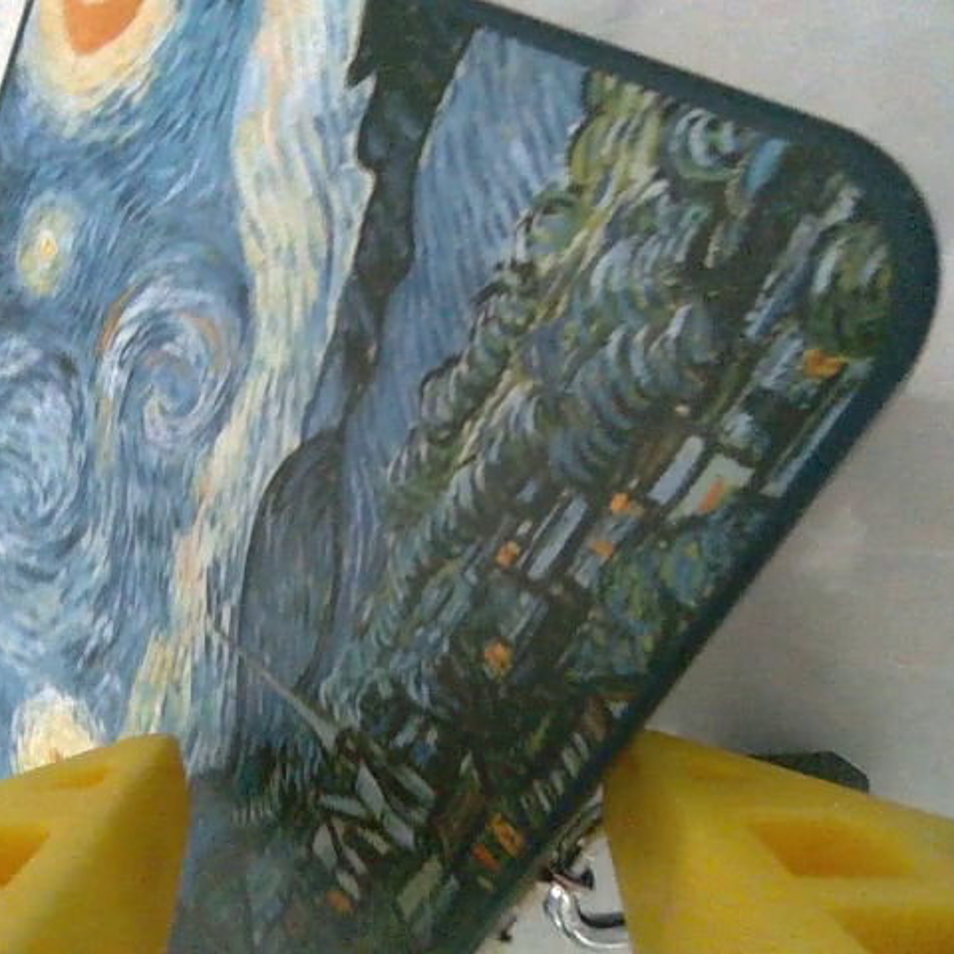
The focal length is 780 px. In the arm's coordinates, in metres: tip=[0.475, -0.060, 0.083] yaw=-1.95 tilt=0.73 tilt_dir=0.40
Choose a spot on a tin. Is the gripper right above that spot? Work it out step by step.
Tin: at (350, 398)
Spot straight below the gripper: (392, 774)
Error right in the image ≈ 0.002 m
Error up in the image ≈ 0.044 m
Image right, in the arm's axes = (cos(yaw), sin(yaw)) = (cos(-1.95), sin(-1.95)) = (-0.370, -0.929)
Image up, in the arm's axes = (-sin(yaw), cos(yaw)) = (0.929, -0.370)
Move = error right * image right + error up * image up = 0.002 * (-0.370, -0.929) + 0.044 * (0.929, -0.370) = (0.040, -0.018) m
New position = tip + move = (0.475, -0.060) + (0.040, -0.018) = (0.515, -0.078) m
Length of the move = sqrt(0.040^2 + (-0.018)^2) = 0.044 m
Lined up (within 0.02 m)? 0.044 >= 0.02, so no
